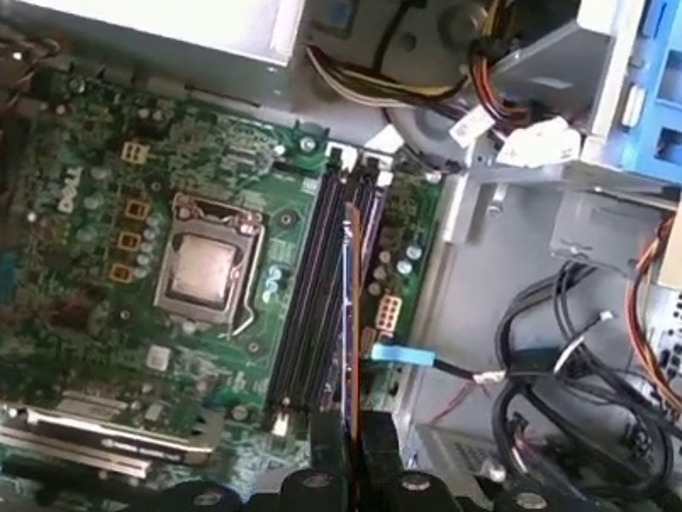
true distance the point at (343, 102) to the point at (285, 453): 8.0 in
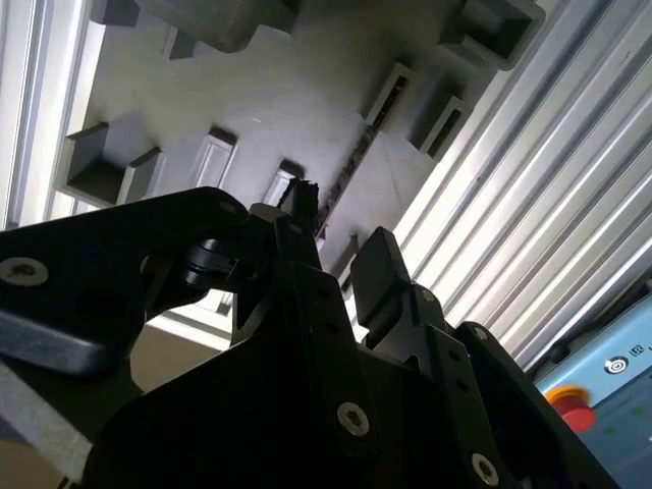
true distance the point at (602, 37) to the point at (25, 400): 12.0 in
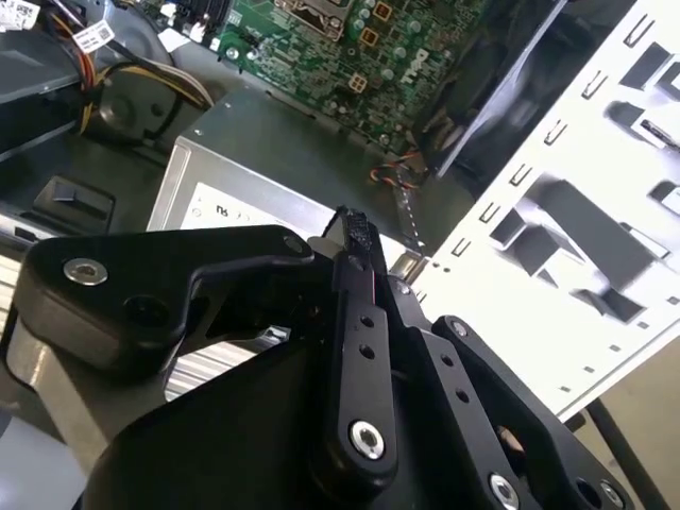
true distance the point at (514, 86) to the point at (60, 428): 7.9 in
